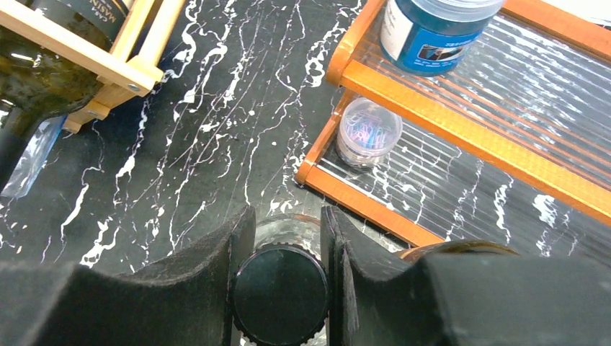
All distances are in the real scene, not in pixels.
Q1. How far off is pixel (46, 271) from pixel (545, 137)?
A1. Around 0.277 m

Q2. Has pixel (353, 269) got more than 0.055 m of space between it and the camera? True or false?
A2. True

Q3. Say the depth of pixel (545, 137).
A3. Around 0.222 m

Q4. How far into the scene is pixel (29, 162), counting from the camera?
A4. Around 0.277 m

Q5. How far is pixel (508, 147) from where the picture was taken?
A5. Around 0.205 m

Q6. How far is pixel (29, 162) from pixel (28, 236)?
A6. Around 0.104 m

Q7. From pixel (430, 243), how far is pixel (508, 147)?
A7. Around 0.145 m

